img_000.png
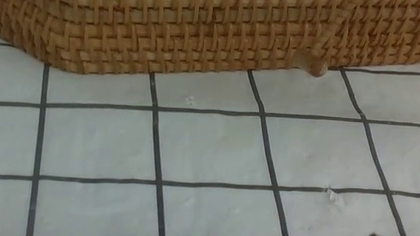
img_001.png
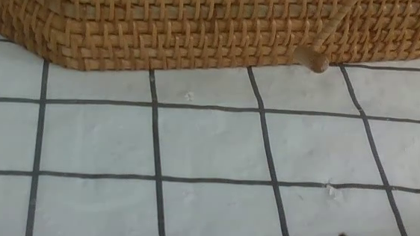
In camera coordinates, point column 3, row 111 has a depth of 27.1 centimeters.
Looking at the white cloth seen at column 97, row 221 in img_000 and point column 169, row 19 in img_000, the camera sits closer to the white cloth seen at column 97, row 221 in img_000.
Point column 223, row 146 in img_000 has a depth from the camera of 28.1 centimeters.
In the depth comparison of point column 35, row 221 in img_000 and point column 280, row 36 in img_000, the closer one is point column 35, row 221 in img_000.
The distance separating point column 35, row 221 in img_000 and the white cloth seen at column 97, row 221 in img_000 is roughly 2.2 centimeters.
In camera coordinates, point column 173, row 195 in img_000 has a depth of 25.8 centimeters.
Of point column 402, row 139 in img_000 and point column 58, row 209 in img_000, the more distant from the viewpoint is point column 402, row 139 in img_000.
